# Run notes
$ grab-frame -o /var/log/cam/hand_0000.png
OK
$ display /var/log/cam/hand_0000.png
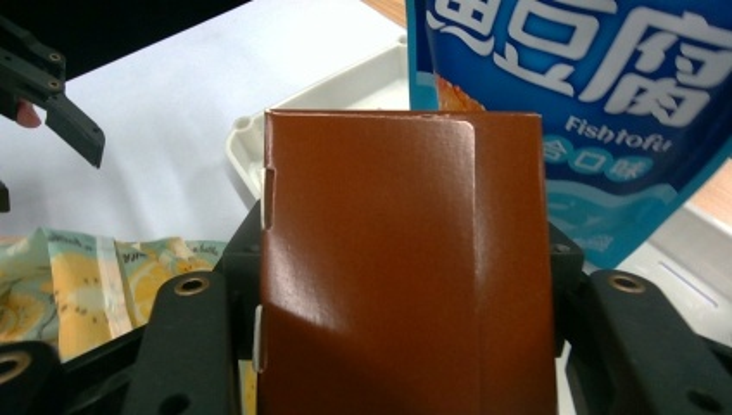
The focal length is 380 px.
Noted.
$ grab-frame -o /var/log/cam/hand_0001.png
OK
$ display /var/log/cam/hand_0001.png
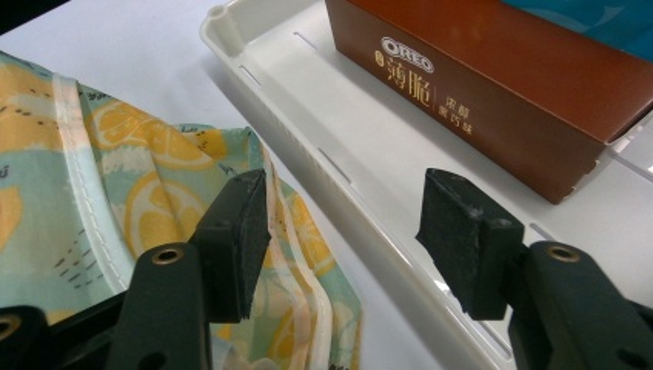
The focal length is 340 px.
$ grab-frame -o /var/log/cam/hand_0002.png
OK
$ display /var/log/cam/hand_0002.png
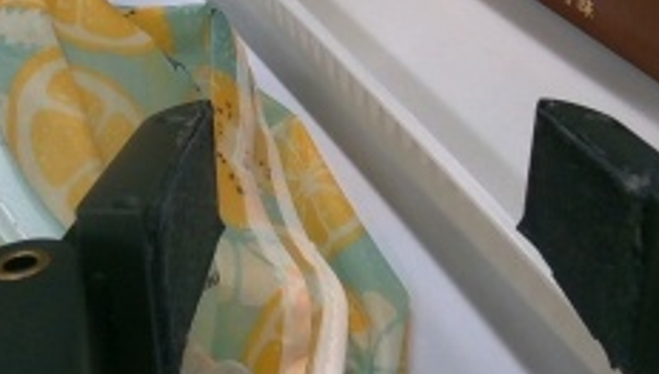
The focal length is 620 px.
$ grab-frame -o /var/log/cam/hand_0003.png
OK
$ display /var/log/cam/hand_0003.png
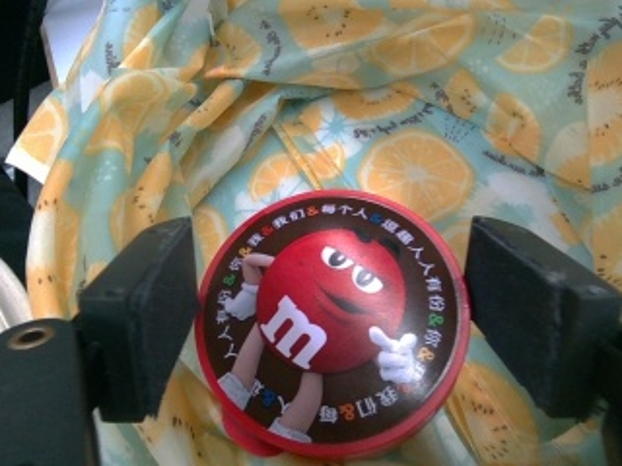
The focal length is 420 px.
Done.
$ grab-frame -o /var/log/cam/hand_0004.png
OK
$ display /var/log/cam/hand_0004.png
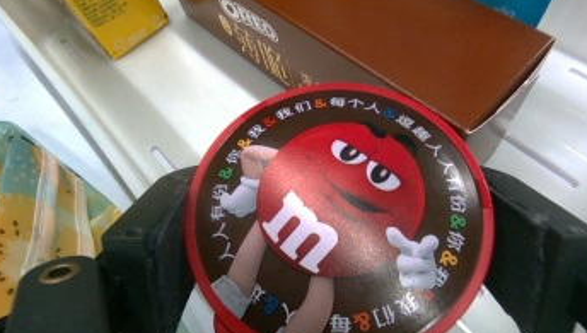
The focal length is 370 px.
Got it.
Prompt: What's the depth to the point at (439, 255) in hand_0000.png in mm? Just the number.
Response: 69

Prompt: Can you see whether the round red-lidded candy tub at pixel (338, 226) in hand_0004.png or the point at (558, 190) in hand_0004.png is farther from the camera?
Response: point at (558, 190) in hand_0004.png

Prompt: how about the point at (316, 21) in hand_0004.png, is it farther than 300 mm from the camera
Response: No.

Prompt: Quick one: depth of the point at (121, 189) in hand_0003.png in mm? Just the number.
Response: 126

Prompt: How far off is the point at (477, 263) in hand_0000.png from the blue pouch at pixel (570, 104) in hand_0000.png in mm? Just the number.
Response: 115

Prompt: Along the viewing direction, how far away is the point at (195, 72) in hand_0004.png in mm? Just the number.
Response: 211

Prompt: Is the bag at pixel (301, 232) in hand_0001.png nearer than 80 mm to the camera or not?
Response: No.

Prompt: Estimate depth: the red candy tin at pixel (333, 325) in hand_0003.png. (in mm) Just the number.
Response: 92

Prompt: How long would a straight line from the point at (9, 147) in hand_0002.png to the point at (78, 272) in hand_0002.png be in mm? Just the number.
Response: 53

